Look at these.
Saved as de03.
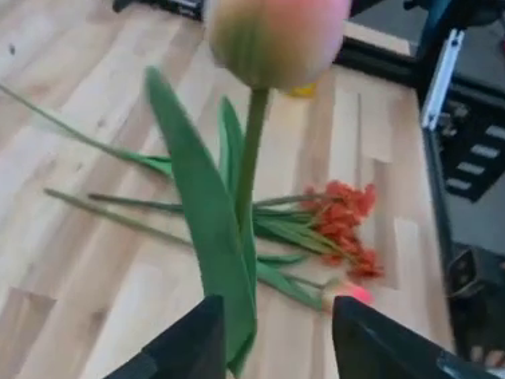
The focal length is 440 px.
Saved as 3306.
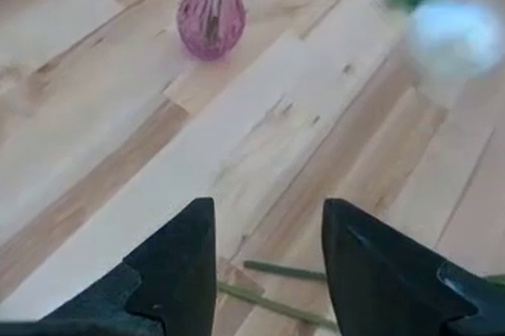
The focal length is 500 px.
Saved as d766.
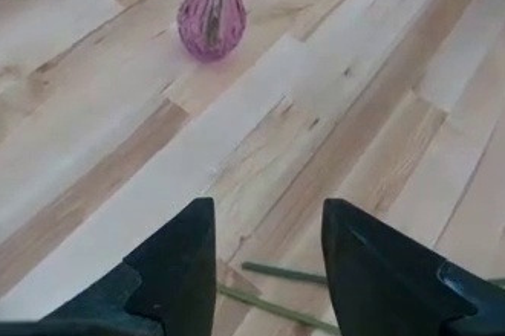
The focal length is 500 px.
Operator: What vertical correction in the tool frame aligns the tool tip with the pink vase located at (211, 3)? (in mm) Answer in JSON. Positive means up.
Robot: {"up_mm": 19}
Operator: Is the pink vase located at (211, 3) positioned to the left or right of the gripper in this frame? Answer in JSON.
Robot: {"result": "left"}
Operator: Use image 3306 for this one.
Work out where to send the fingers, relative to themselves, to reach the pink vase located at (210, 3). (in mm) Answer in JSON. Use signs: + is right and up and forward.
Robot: {"right_mm": -23, "up_mm": 19, "forward_mm": 329}
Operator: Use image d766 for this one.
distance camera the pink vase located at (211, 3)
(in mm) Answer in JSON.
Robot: {"result_mm": 413}
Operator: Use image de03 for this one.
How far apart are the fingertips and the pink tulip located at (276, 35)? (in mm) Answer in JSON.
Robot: {"result_mm": 65}
